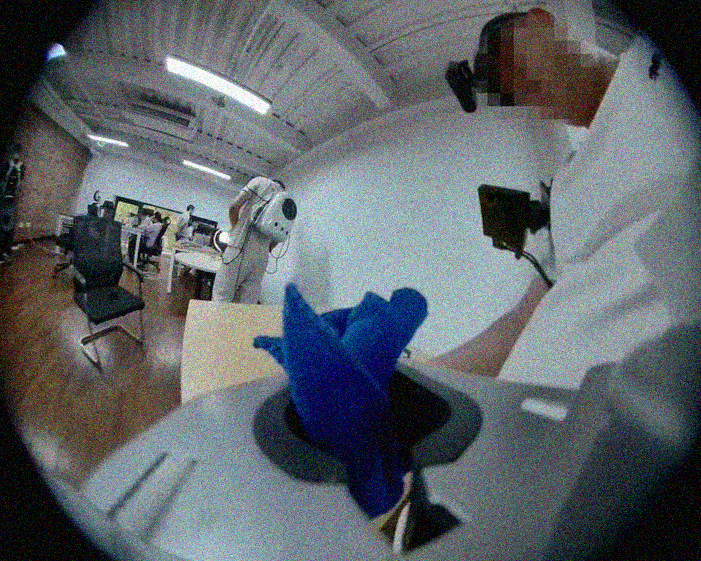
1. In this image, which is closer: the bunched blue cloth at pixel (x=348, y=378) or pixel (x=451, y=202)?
The bunched blue cloth at pixel (x=348, y=378)
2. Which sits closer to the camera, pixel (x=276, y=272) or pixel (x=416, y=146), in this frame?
Pixel (x=416, y=146)
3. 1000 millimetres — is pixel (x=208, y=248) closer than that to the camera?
No
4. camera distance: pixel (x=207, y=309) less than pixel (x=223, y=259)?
Yes
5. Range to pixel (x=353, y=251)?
1324 millimetres
